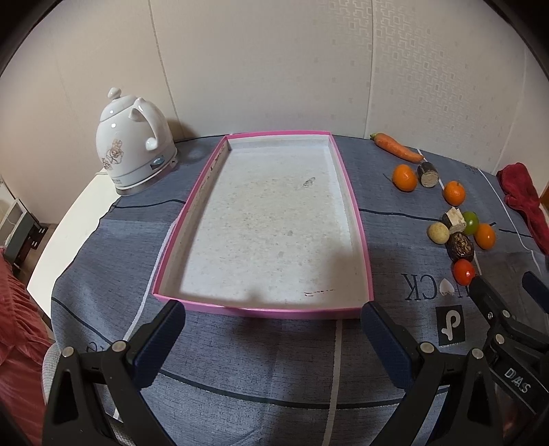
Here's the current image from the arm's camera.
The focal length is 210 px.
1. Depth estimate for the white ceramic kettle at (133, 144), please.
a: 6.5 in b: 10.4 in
b: 10.4 in
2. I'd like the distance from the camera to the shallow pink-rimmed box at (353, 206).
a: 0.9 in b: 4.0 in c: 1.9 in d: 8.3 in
d: 8.3 in
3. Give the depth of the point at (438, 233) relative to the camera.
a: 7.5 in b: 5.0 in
a: 7.5 in
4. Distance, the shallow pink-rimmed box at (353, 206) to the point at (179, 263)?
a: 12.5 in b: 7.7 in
b: 7.7 in
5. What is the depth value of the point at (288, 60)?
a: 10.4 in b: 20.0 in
a: 10.4 in
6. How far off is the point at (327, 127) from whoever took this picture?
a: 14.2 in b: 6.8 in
a: 14.2 in
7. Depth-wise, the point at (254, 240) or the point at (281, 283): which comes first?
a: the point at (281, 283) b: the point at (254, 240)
a: the point at (281, 283)
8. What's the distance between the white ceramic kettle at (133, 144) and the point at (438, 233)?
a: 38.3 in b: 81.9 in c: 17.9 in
c: 17.9 in
